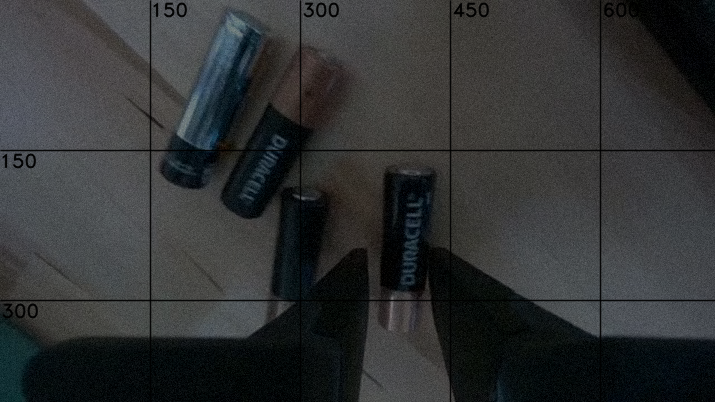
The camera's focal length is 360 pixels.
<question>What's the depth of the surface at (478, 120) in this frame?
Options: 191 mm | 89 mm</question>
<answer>89 mm</answer>
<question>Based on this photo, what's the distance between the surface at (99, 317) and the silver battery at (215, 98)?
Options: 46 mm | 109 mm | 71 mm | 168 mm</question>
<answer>109 mm</answer>
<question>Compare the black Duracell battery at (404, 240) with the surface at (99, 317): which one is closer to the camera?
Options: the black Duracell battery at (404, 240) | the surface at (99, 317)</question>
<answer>the black Duracell battery at (404, 240)</answer>
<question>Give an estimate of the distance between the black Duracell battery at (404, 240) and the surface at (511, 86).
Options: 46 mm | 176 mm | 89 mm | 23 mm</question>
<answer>46 mm</answer>
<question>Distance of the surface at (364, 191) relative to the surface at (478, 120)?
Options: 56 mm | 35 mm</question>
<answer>35 mm</answer>
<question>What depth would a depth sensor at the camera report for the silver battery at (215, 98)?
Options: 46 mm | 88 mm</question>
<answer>88 mm</answer>
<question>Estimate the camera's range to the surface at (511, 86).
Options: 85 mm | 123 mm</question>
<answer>85 mm</answer>
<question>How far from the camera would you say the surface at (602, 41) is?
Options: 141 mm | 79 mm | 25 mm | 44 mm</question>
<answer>79 mm</answer>
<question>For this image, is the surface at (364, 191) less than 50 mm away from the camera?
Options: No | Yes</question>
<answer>No</answer>
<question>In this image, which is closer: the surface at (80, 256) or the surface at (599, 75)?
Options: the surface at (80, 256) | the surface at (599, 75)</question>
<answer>the surface at (599, 75)</answer>
